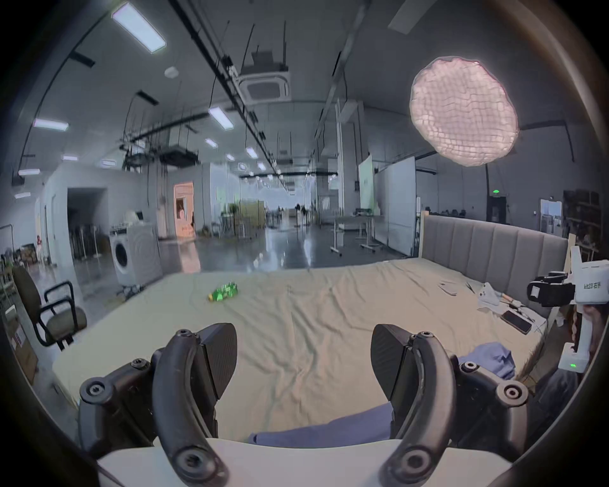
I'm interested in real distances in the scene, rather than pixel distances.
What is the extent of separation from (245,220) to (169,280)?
17.120ft

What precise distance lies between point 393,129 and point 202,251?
873.2 cm

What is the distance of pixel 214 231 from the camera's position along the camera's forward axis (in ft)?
20.082

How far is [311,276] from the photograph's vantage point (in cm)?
107.1

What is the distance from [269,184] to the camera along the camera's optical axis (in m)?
7.363

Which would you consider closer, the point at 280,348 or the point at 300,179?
the point at 280,348

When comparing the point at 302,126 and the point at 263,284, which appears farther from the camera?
the point at 302,126

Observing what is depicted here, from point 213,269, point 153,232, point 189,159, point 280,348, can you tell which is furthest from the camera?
point 189,159

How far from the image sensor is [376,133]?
649.9 cm

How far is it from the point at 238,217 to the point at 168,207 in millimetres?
3331

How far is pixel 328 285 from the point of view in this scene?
937 millimetres

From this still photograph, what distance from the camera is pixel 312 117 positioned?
6.449 meters

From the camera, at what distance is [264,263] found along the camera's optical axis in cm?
315.8

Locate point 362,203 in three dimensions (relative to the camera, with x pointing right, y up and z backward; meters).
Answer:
(1.518, 1.063, -4.508)

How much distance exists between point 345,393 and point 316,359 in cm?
14.0

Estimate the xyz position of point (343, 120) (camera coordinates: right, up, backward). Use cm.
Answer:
(112.1, 360.1, -438.3)

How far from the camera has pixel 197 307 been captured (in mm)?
693

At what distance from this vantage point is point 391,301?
0.726 meters

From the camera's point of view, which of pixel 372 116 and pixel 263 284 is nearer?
pixel 263 284

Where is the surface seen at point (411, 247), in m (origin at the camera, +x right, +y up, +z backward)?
(1.863, -0.051, -2.797)

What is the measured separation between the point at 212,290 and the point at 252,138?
752.3 centimetres

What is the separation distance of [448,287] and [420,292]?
0.657 ft

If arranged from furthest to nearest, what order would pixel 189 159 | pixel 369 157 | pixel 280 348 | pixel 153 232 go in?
pixel 189 159
pixel 369 157
pixel 153 232
pixel 280 348
